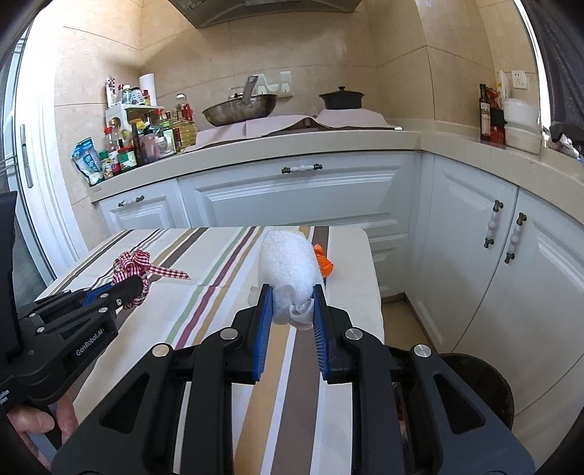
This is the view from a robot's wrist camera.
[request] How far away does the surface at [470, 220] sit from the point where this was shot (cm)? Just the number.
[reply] 45.9
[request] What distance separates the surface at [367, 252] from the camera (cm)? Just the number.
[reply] 36.0
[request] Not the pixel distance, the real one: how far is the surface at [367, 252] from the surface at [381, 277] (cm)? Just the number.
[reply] 58.9
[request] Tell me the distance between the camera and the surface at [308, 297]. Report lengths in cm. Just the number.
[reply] 11.5
